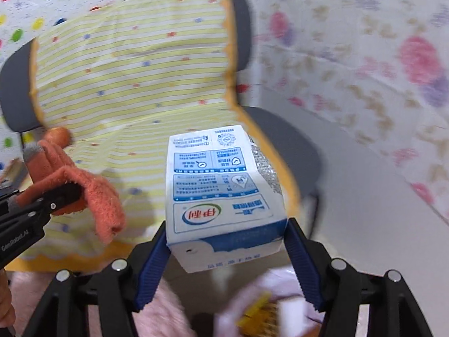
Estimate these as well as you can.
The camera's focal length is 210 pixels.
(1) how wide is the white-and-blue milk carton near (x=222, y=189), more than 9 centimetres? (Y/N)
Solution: N
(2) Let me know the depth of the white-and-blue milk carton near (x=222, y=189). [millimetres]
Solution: 122 millimetres
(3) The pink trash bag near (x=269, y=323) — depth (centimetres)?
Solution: 37.9 centimetres
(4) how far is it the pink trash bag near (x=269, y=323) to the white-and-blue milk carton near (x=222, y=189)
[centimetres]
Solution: 43.4 centimetres
